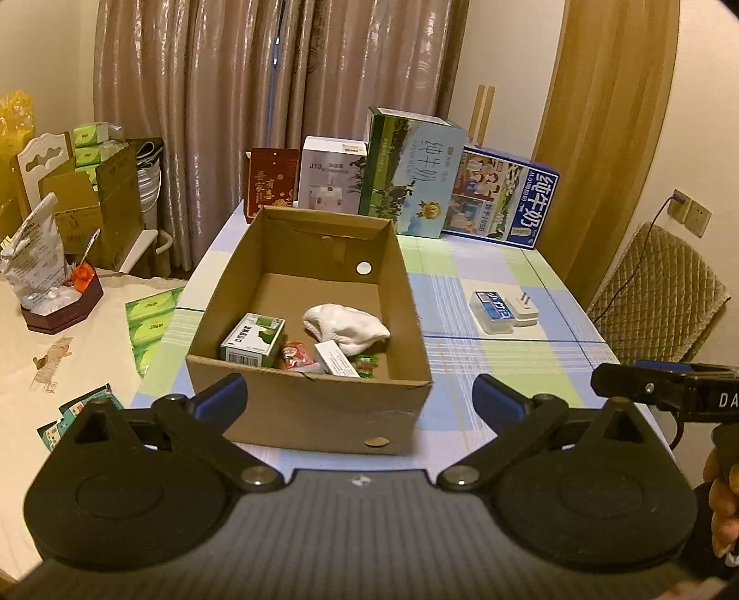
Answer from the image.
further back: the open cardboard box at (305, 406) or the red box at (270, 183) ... red box
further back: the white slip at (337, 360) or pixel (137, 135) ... pixel (137, 135)
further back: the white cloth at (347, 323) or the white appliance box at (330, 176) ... white appliance box
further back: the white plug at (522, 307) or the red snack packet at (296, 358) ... white plug
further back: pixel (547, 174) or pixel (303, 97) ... pixel (303, 97)
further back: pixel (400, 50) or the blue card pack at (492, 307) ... pixel (400, 50)
